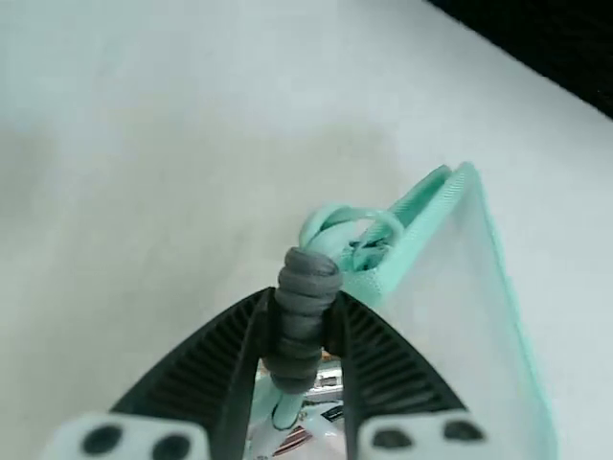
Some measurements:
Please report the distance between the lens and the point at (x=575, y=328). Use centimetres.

31 centimetres

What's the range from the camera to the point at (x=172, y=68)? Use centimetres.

34 centimetres

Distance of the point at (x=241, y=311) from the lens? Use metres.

0.12 metres

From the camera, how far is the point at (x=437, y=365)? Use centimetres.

30 centimetres

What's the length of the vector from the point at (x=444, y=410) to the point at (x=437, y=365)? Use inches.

9 inches

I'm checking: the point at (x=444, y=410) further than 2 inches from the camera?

yes

